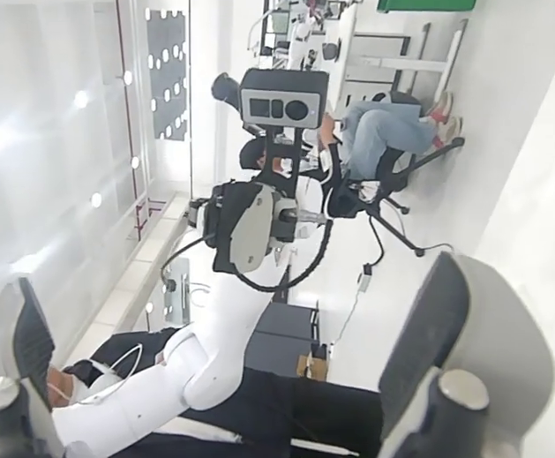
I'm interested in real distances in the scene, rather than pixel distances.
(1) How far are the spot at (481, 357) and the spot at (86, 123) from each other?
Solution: 5.55 meters
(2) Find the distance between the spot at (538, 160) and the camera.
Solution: 0.45 meters
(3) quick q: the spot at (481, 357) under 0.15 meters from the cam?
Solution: Yes
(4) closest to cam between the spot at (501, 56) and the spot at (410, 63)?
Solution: The spot at (501, 56)
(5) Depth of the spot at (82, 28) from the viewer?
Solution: 4.63 meters
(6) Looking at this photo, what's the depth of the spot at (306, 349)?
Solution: 4.92 meters
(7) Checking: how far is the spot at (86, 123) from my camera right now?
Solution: 4.83 meters
